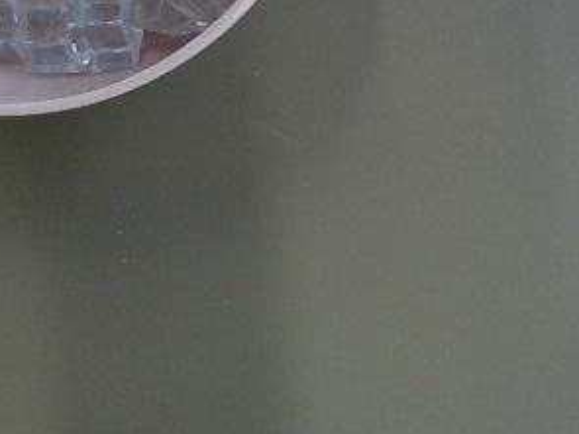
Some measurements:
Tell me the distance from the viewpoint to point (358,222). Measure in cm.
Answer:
about 36.4 centimetres
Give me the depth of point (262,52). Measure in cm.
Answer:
about 36.3 centimetres
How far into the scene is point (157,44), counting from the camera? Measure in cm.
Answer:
about 31.7 centimetres
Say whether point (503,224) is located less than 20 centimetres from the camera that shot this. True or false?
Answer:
false
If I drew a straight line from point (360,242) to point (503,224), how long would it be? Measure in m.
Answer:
about 0.057 metres
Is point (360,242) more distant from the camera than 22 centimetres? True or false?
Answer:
true
